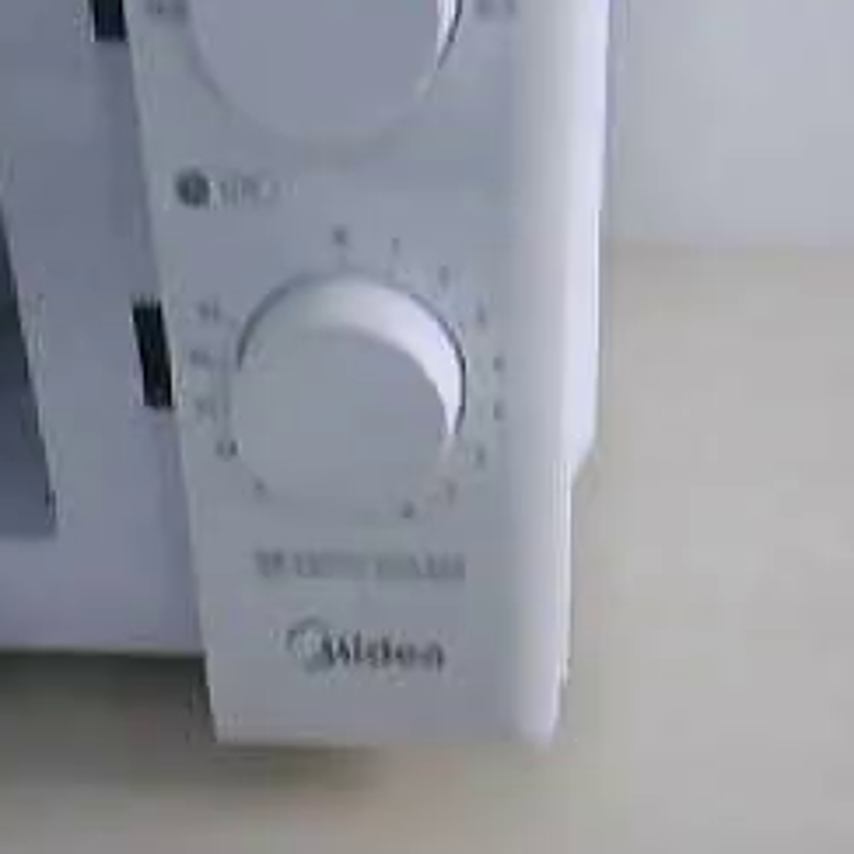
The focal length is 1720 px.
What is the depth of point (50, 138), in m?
0.32
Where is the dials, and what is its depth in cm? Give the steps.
Pixel: (344, 386)
Endpoints: (308, 513), (384, 284)
Span in the image = √((384 − 308)² + (513 − 284)²) = 241 px
True span ≈ 5.0 cm
Depth = focal length × true span ÷ span in the image = 1720 × 5.0 ÷ 241 = 35.7 cm
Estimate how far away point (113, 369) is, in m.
0.35
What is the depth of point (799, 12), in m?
0.61
